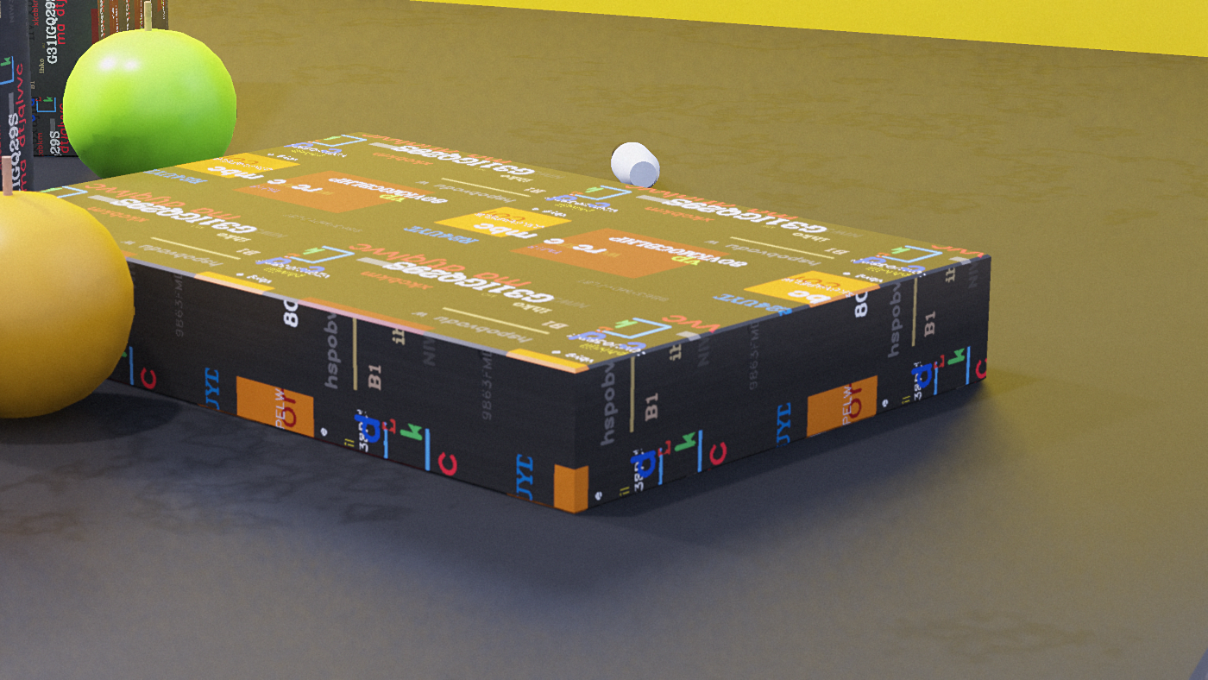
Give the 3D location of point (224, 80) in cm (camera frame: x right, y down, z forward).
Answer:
(-13.3, -9.1, 110.4)

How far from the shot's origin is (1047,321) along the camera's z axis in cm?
94.6

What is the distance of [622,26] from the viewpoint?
1485 mm

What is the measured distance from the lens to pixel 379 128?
1232 mm

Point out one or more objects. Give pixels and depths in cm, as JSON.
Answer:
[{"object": "box", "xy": [522, 314], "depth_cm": 79.9}]

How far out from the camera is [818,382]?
2.693 feet

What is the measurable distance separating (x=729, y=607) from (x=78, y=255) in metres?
0.217

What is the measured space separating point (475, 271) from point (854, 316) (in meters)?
0.103

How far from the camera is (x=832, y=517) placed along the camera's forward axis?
758 mm

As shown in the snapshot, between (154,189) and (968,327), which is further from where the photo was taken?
(154,189)

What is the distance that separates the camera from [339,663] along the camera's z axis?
2.158ft

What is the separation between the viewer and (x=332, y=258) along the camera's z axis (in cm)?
85.6

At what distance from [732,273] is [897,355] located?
0.163ft

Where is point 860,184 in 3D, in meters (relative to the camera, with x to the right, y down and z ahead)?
(0.093, -0.056, 1.138)

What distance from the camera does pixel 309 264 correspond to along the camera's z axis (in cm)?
84.9

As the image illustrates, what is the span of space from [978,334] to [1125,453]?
0.244ft

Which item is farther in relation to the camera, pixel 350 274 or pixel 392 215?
pixel 392 215

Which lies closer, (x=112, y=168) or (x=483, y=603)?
(x=483, y=603)
